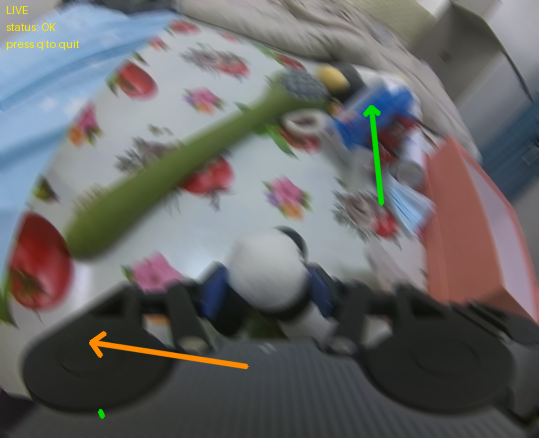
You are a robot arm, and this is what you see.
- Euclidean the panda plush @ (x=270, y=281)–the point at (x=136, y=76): 0.318 m
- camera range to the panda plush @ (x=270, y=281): 0.130 m
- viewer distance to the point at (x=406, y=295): 0.084 m
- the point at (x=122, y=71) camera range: 0.248 m
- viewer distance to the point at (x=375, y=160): 0.334 m
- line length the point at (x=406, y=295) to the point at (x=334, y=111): 0.408 m
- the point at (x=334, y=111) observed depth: 0.424 m
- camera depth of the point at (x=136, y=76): 0.272 m
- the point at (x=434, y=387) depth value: 0.037 m
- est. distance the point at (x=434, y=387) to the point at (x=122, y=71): 0.381 m
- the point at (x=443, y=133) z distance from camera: 0.715 m
